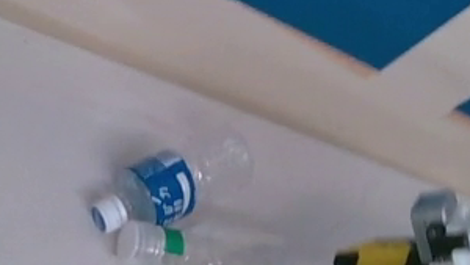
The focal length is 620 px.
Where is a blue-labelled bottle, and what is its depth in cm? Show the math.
Position in the image: (160, 188)
Edges: (155, 153), (186, 217)
Apparent size = sqrt((186 - 155)^2 + (217 - 153)^2) = 71 px
Actual size: about 6.4 cm
Depth = focal length * actual size / apparent size = 620 * 6.4 / 71 = 55.9 cm
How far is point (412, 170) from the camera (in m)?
0.850
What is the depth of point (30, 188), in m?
0.538
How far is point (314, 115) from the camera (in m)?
0.750
